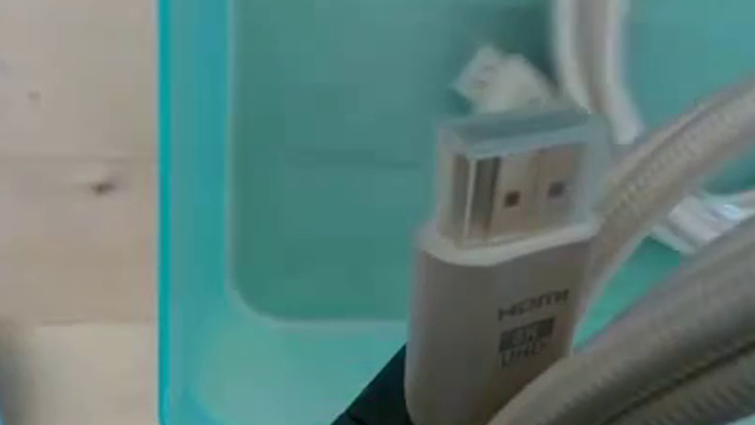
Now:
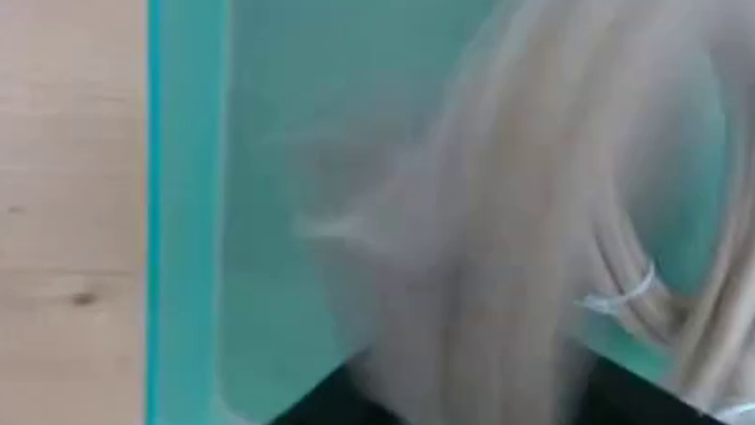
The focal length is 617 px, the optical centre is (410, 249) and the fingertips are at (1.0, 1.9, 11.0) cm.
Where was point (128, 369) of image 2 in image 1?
[143, 258]
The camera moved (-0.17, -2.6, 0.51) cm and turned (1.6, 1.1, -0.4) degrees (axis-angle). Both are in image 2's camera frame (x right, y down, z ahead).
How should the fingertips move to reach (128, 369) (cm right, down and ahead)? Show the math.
Same point in image 1: (143, 258)
Lens distortion: small
Without the rotation = (143, 258) rotated by (-1.6, -1.1, 0.4) degrees = (128, 273)
Parallax in y = 273 - 369 = -96 px
Pixels from centre = 273 - 249 = 24 px
Depth = (focal length * move down - pixels from centre * move ahead) / parallax = (617 * (-2.6) - 24 * 0.51) / (-96) = (-1604.2 - 12.24) / (-96) = -1616.44 / (-96) = 16.8 cm
Right of the camera = (x - centre x) * depth / focal length = (128 - 410) * 16.8 / 617 = -7.7 cm
Down from the camera = (y - centre y) * depth / focal length = (369 - 249) * 16.8 / 617 = 3.3 cm
Offset = (right, down, depth) - fingertips = (-7.7, 3.3, 16.8) - (1.0, 1.9, 11.0) = (-8.7, 1.4, 5.8) cm
Between the fingers? no
